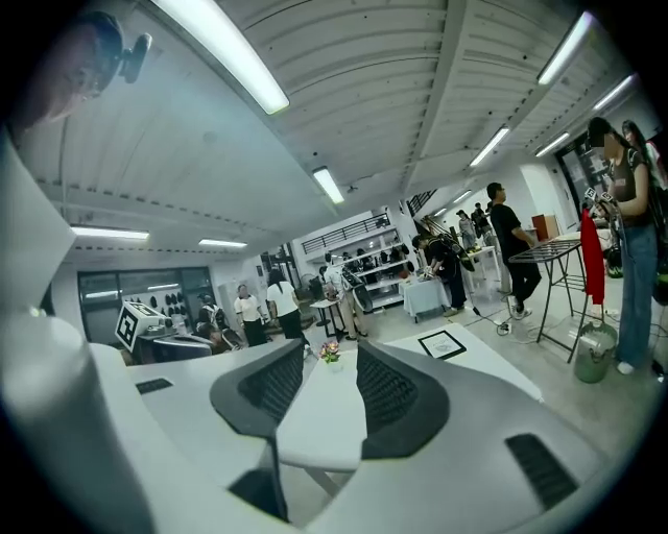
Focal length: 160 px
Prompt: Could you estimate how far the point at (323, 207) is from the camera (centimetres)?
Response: 379.8 cm

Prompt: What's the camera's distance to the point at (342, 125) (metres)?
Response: 1.569 m

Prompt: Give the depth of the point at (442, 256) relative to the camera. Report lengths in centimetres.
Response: 219.2 cm

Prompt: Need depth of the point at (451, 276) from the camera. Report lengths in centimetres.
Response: 219.8 cm

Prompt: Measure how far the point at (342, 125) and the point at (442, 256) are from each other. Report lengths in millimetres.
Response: 2330 mm

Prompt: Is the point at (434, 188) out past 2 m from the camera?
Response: Yes

